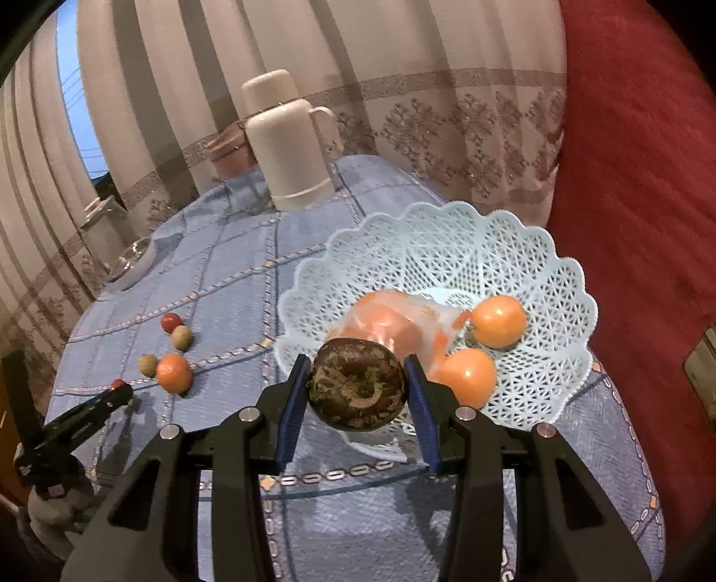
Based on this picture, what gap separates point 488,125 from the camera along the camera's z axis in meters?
0.564

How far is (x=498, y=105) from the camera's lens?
0.548 meters

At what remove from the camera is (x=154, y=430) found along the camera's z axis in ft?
0.633

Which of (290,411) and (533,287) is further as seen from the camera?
(533,287)

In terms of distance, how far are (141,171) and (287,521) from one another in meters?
0.782

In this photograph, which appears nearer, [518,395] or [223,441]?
[223,441]

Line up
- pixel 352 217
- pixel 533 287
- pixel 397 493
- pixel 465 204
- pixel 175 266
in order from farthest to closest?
1. pixel 175 266
2. pixel 352 217
3. pixel 465 204
4. pixel 533 287
5. pixel 397 493

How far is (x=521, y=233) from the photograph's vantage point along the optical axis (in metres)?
0.195

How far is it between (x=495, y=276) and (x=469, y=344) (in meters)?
0.070

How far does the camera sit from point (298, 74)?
47.3cm

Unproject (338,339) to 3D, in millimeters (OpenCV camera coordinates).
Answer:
(-7, 19, 116)

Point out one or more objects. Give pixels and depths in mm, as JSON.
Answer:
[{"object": "basket", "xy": [528, 286], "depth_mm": 188}]

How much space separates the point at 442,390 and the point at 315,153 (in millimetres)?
424

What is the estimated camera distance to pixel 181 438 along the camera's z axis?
6.0 centimetres

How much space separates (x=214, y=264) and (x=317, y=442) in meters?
0.322

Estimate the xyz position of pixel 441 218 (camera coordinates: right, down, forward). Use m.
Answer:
(0.080, -0.069, 0.239)

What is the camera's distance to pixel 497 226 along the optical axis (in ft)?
0.696

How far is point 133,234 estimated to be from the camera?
1.730ft
